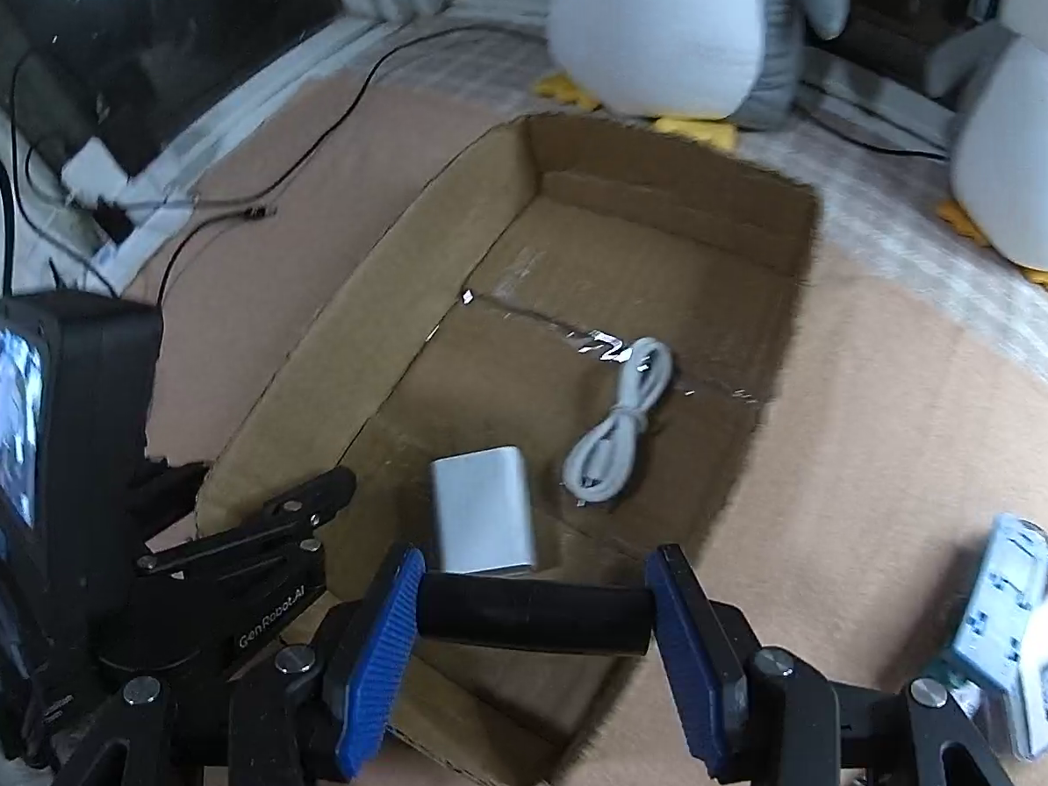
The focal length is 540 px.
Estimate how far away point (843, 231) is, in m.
0.270
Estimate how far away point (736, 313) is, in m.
0.245
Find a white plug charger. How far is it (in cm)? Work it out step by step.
Position in the image: (482, 510)
Edge pixels: (432, 518), (530, 508)
Size in the image = sqrt((530 - 432)**2 + (518 - 508)**2) = 99 px
Real size ~ 3.7 cm
Distance = focal length * real size / size in the image = 540 * 3.7 / 99 = 20.2 cm
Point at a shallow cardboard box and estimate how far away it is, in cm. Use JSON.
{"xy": [706, 203], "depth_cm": 24.7}
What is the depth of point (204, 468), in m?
0.200
